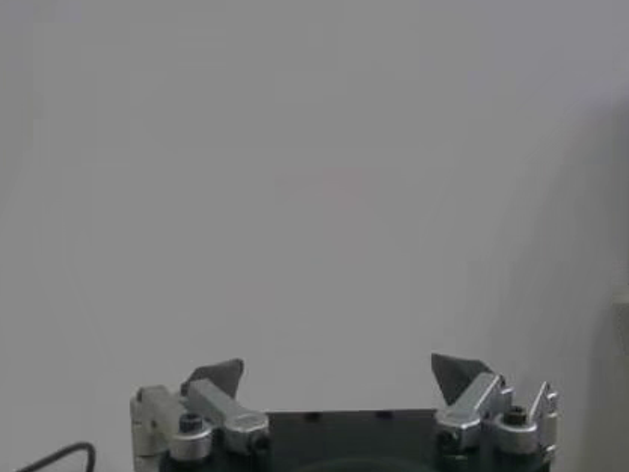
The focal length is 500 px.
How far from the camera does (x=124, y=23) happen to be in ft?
1.703

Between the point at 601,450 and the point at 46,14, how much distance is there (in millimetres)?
748

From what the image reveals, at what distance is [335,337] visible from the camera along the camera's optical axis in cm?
52.1

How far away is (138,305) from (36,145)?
19.0 centimetres

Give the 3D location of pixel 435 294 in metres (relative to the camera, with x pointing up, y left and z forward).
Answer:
(-0.063, -0.129, 0.527)

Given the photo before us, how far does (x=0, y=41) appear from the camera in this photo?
1.680 ft

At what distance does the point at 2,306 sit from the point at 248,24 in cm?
38.3

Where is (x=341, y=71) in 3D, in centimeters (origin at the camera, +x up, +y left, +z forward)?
(17.2, -2.9, 52.9)

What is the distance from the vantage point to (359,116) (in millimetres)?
529

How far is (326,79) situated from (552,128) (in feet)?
0.827

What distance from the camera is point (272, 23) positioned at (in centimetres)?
52.8

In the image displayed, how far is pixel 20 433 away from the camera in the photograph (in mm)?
505

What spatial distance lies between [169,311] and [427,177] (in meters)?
0.305

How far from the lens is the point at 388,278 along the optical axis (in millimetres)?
525

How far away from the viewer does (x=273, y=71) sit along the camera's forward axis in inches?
20.69

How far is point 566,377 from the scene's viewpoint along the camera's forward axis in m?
0.530

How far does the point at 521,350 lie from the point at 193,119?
42.6 cm

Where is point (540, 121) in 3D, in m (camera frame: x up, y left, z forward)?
(0.124, -0.247, 0.539)
